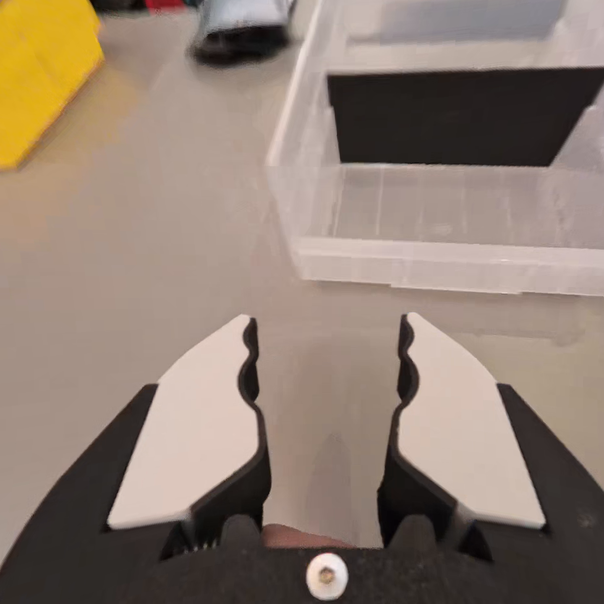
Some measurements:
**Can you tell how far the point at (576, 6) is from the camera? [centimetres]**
29.6 centimetres

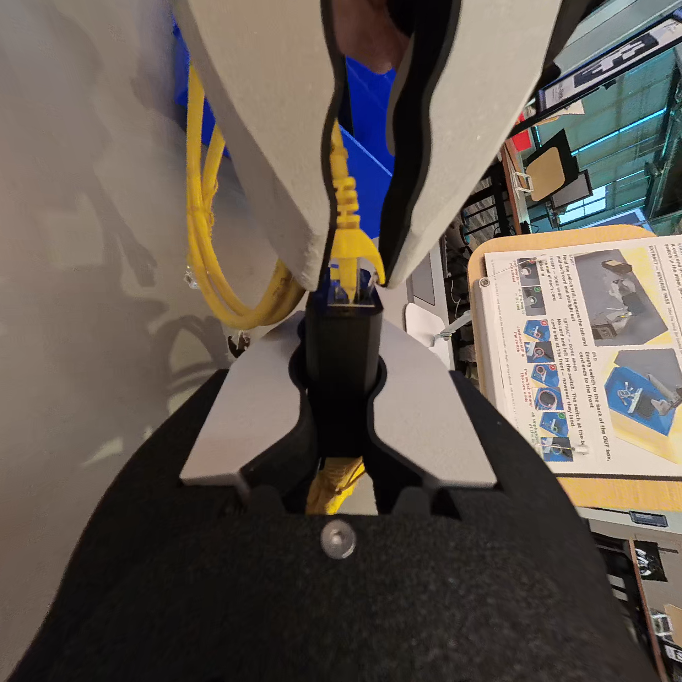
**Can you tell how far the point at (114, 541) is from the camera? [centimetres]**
5.2 centimetres

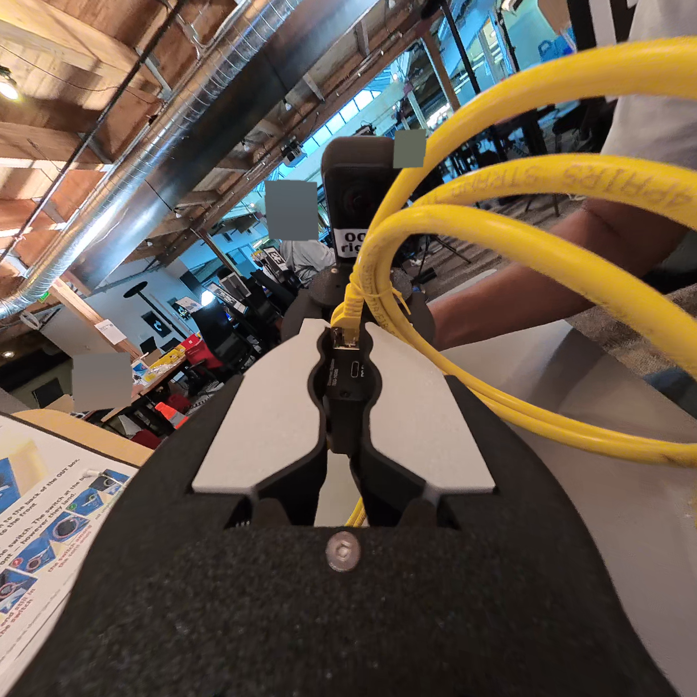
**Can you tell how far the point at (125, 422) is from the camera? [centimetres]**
455.0 centimetres

